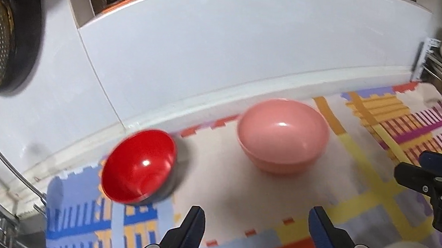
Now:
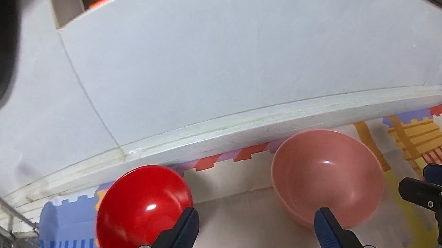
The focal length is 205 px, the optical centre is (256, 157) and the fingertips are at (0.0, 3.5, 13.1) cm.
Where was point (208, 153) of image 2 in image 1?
[191, 123]
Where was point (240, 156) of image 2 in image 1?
[216, 124]
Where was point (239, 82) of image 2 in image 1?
[213, 66]
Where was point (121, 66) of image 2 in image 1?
[126, 57]
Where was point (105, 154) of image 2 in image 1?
[108, 129]
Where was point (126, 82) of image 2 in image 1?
[129, 69]
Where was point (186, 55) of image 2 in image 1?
[173, 48]
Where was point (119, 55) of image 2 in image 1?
[124, 48]
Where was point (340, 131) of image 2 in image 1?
[293, 100]
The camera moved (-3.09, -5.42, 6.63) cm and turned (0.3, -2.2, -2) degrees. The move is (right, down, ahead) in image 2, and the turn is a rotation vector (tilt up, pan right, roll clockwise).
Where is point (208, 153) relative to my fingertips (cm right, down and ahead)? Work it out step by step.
Same point in image 1: (191, 123)
Lens distortion: small
With the camera's turn undone = (191, 123) rotated by (-0.3, 2.2, 2) degrees = (201, 122)
Shift in y = 122 − 153 = -31 px
Pixels from centre = 122 − 157 = -35 px
Depth = (focal length × move down − pixels from centre × move ahead) ÷ shift = (205 × (-5.42) − (-35) × 6.63) ÷ (-31) = (-1111.1 − (-232.05)) ÷ (-31) = -879.05 ÷ (-31) = 28.4 cm
Right of the camera = (x − centre x) × depth ÷ focal length = (208 − 256) × 28.4 ÷ 205 = -6.6 cm
Down from the camera = (y − centre y) × depth ÷ focal length = (153 − 157) × 28.4 ÷ 205 = -0.6 cm
Offset = (right, down, depth) − fingertips = (-6.6, -0.6, 28.4) − (0.0, 3.5, 13.1) = (-6.6, -4.1, 15.3) cm
Would the fingertips close on that exact spot? no
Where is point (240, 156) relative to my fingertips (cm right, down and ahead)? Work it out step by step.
Same point in image 1: (216, 124)
Lens distortion: small
With the camera's turn undone = (216, 124) rotated by (-0.3, 2.2, 2) degrees = (225, 124)
Shift in y = 124 − 156 = -32 px
Pixels from centre = 124 − 157 = -33 px
Depth = (focal length × move down − pixels from centre × move ahead) ÷ shift = (205 × (-5.42) − (-33) × 6.63) ÷ (-32) = (-1111.1 − (-218.79)) ÷ (-32) = -892.31 ÷ (-32) = 27.9 cm
Right of the camera = (x − centre x) × depth ÷ focal length = (240 − 256) × 27.9 ÷ 205 = -2.2 cm
Down from the camera = (y − centre y) × depth ÷ focal length = (156 − 157) × 27.9 ÷ 205 = -0.1 cm
Offset = (right, down, depth) − fingertips = (-2.2, -0.1, 27.9) − (0.0, 3.5, 13.1) = (-2.2, -3.6, 14.8) cm
Would the fingertips close on that exact spot? no
